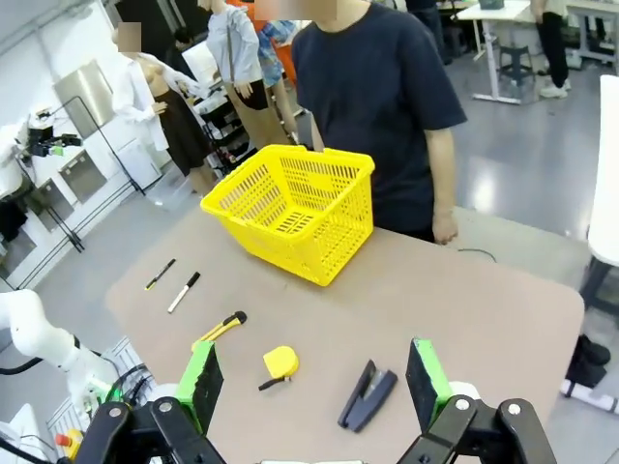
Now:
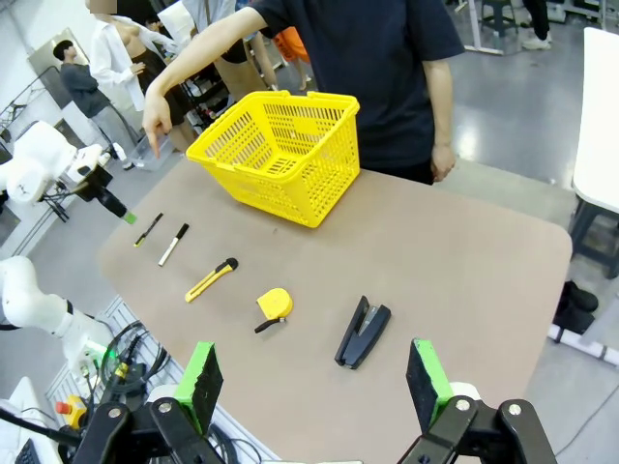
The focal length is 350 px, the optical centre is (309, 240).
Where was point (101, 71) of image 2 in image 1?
[123, 107]
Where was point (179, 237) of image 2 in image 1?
[190, 285]
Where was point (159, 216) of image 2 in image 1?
[171, 261]
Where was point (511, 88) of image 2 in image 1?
[527, 138]
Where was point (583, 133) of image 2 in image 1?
[599, 189]
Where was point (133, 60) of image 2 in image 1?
[156, 99]
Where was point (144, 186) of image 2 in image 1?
[160, 226]
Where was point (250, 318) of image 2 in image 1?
[255, 375]
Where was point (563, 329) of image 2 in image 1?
[574, 383]
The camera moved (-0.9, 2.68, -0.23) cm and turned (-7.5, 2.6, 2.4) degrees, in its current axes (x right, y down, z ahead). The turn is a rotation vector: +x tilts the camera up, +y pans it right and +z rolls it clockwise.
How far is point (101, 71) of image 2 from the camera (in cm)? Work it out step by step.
Same point in image 1: (123, 107)
Lens distortion: too large to triangulate
Depth by eye: about 178.4 cm
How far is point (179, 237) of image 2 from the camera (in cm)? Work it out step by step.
Same point in image 1: (190, 285)
Lens distortion: too large to triangulate
Depth by eye: about 89.5 cm
